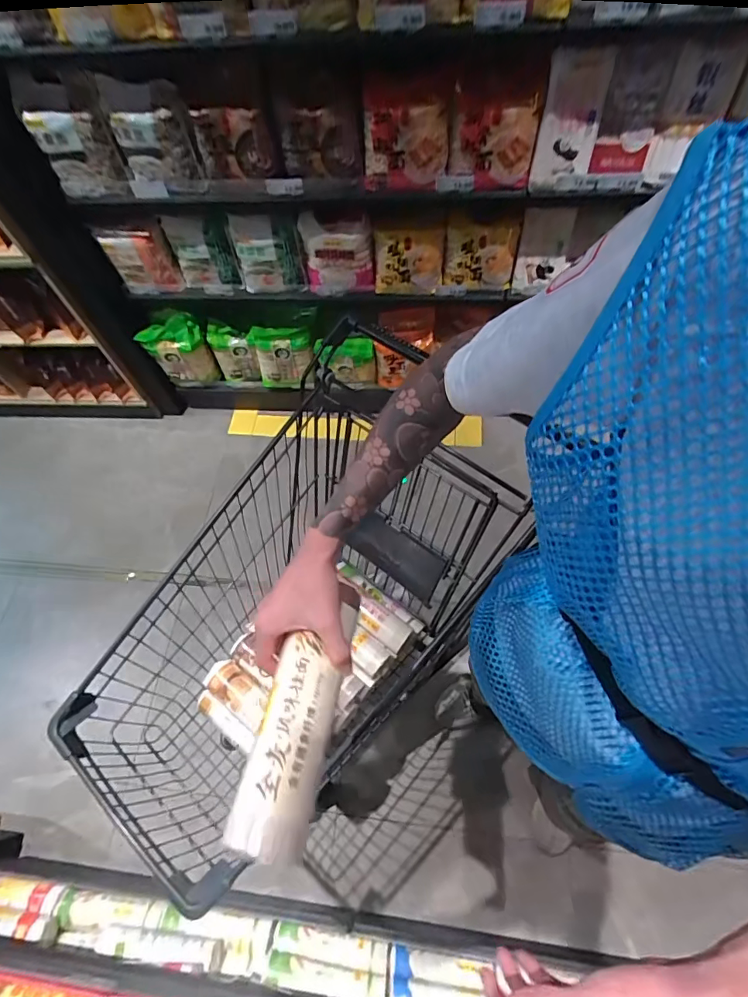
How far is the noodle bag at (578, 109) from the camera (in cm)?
93.1
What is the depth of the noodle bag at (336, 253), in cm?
124.7
